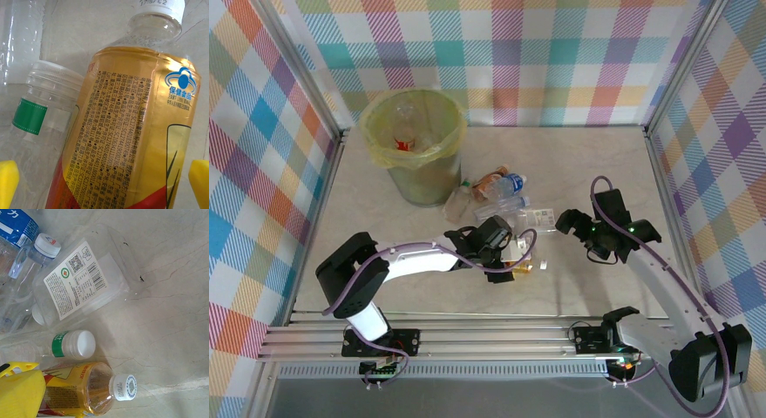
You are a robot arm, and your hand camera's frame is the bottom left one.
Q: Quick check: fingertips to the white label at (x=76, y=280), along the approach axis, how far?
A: Still 13.1 centimeters.
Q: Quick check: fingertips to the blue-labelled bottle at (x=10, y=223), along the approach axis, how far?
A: Still 19.6 centimeters.
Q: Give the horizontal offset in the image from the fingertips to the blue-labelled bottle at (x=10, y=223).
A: From here, 16.2 centimeters left.
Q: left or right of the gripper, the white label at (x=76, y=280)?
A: Left, judging by the image.
